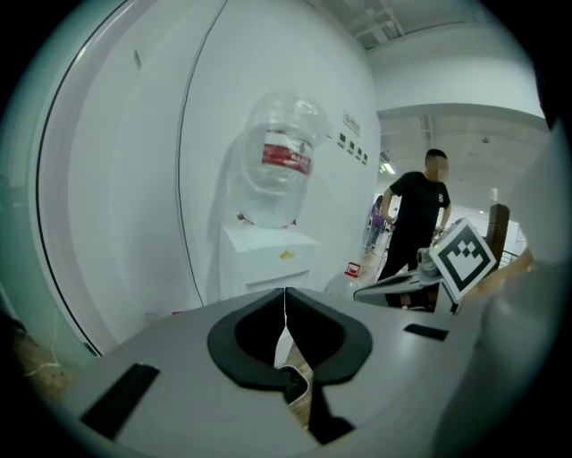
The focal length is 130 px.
point x=291, y=237/point x=233, y=248 closer to camera: point x=233, y=248
depth reading for point x=275, y=131: 0.318 metres
nearest pick (point x=384, y=133, point x=332, y=238): point x=332, y=238
farther object (point x=288, y=175 | point x=298, y=205): point x=298, y=205
distance point x=275, y=131 to point x=298, y=205: 0.234 metres
